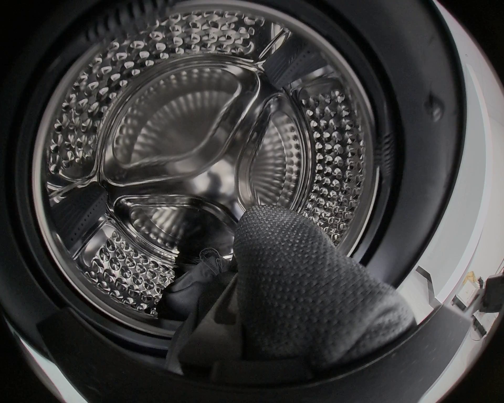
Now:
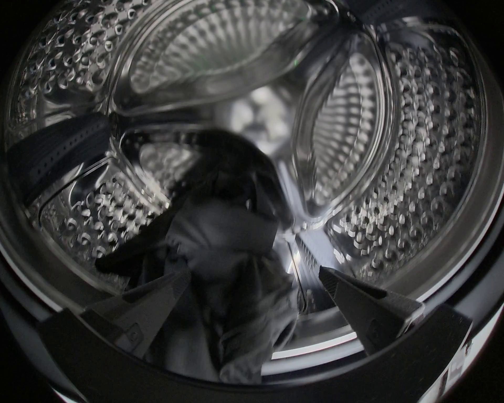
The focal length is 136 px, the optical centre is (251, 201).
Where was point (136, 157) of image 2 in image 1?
[127, 216]
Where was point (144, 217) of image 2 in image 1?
[143, 263]
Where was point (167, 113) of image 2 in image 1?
[150, 185]
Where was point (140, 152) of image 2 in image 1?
[130, 212]
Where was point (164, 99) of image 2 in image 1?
[146, 175]
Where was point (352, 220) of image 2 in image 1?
hidden
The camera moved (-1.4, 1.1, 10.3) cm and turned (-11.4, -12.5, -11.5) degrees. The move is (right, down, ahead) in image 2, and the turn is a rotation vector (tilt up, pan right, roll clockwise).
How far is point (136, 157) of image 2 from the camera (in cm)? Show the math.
In image 1: (127, 216)
Lens distortion: too large to triangulate
Estimated depth ≈ 19.3 cm
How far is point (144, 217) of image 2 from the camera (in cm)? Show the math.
In image 1: (143, 263)
Lens distortion: too large to triangulate
Estimated depth ≈ 19.2 cm
